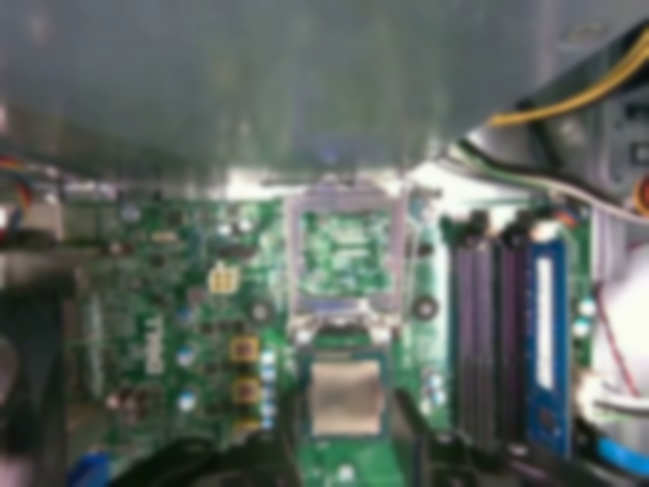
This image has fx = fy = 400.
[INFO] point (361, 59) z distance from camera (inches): 2.4
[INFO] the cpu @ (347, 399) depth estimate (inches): 6.9
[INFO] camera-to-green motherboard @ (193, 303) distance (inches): 7.0
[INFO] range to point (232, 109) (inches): 3.3
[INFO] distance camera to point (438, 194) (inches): 7.6
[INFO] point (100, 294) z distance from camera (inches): 6.9
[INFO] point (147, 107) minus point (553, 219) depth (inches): -3.6
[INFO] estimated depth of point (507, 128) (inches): 7.7
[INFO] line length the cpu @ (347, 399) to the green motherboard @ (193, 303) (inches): 3.1
